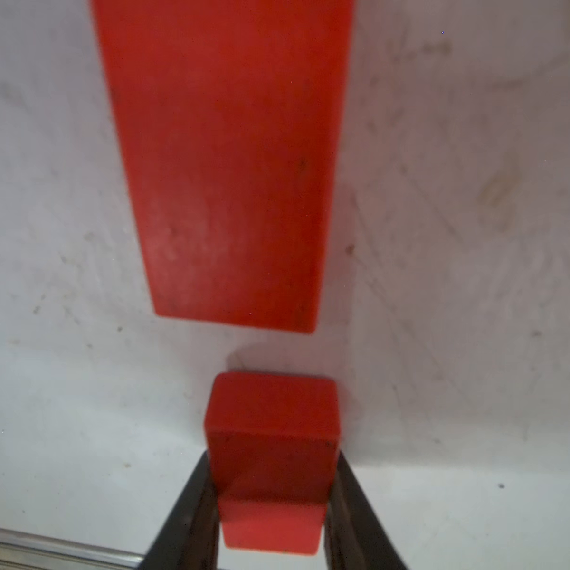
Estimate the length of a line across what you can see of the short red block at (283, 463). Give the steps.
Real span ≈ 3.0 cm
Endpoints: (209, 458), (335, 468)
Span in the image = √((335 − 209)² + (468 − 458)²) = 126 px
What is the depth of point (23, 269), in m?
0.075
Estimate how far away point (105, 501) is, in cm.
13.4
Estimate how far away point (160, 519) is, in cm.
13.6
